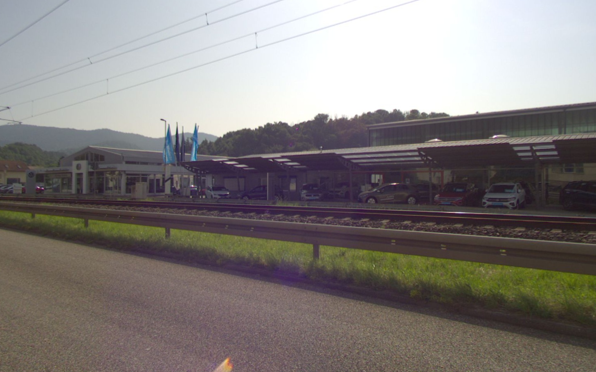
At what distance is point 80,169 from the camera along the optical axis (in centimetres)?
5435

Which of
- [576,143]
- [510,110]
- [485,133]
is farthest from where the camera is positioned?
[510,110]

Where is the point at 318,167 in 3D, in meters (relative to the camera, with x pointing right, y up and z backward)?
(1.65, 1.51, -34.65)

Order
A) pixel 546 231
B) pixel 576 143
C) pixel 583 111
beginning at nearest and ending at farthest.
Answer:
pixel 546 231 < pixel 576 143 < pixel 583 111

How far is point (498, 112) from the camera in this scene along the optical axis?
129 feet

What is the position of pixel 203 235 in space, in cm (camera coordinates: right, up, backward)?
(-216, -109, -920)

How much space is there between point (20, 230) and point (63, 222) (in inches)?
48.8

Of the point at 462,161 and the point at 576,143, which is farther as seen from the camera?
the point at 462,161

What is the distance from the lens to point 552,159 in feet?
84.1

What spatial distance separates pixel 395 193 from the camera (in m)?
28.4

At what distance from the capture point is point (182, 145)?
44611 mm

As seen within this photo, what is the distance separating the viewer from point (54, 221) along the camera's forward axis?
12.7 metres

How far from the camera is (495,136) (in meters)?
39.5

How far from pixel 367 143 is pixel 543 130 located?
55.1ft

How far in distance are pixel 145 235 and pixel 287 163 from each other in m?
24.5

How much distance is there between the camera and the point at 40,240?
10350 millimetres

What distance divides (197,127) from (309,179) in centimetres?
1534

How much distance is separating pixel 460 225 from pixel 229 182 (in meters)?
34.4

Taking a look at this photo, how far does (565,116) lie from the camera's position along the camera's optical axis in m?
36.2

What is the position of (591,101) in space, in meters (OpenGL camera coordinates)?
(26.93, 7.55, -39.06)

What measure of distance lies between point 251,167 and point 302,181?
16.1 feet

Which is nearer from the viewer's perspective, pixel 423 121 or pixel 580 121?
pixel 580 121
